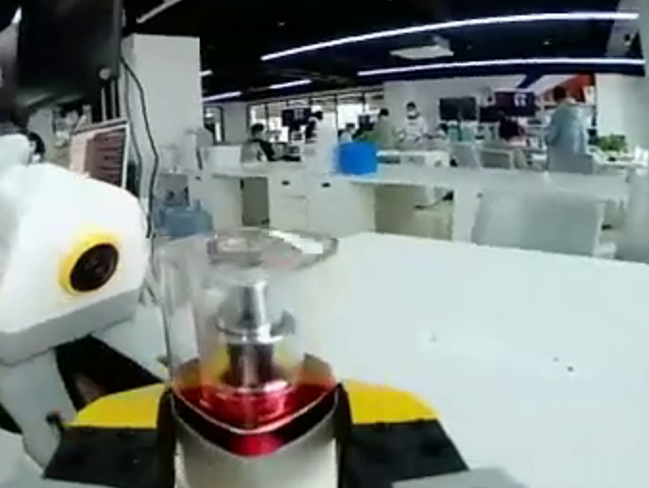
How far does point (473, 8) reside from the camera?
12.625 feet

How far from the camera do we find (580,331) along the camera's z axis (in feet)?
1.890

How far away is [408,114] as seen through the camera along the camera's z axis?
210.27 inches

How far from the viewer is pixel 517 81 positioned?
503.3 cm

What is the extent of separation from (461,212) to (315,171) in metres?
1.246

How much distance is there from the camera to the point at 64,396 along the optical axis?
123mm

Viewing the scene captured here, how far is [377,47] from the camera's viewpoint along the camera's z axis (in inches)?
202.53

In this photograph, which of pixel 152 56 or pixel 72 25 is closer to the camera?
pixel 72 25

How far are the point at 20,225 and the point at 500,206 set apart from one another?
1.311 metres

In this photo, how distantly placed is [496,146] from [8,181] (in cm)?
393.0

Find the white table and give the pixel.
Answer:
(605, 379)

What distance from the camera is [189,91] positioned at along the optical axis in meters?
4.669

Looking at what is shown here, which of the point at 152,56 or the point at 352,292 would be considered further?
the point at 152,56

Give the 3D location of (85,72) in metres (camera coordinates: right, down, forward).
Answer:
(-0.373, -0.271, 0.516)

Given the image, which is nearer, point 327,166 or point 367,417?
point 367,417

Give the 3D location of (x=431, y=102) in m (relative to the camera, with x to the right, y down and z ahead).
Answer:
(1.557, -1.938, 5.331)

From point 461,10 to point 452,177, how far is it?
2.625 m

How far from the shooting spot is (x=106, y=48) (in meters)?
0.470
